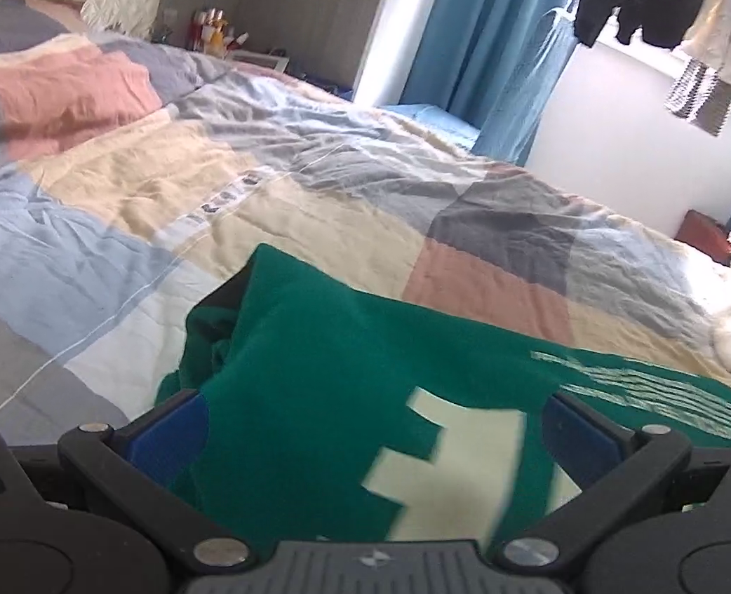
1. Who's farther from the camera here, the green sweatshirt near (378, 353) or the patchwork quilt near (62, 228)?
The patchwork quilt.
2. Next: depth of pixel (665, 21) minus depth of pixel (97, 210).
~26.0 in.
3. am i right that pixel (290, 304) is further from camera than pixel (681, 90)
Write 1 for yes and 0 for no.
0
4. Q: distance between the patchwork quilt near (62, 228) and pixel (590, 524)?
~17.9 in.
5. Let me know the depth of pixel (635, 125).
~77.9 in.
